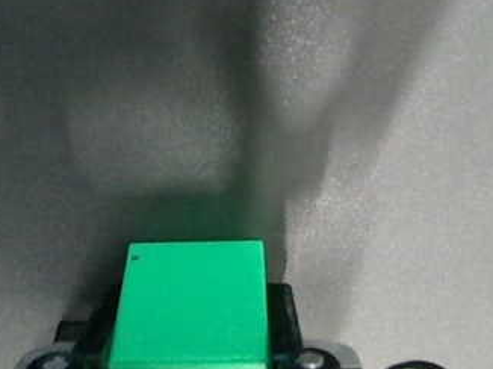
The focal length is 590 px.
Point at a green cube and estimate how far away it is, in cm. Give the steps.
Location: (189, 353)
Opposite edges: (113, 344), (267, 340)
Apparent size = √((267 - 113)² + (344 - 340)²) = 154 px
Actual size ≈ 3.3 cm
Depth = focal length × actual size / apparent size = 590 × 3.3 / 154 = 12.6 cm
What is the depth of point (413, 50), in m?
0.121
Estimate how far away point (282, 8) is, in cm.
11.5
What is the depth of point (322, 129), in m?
0.130
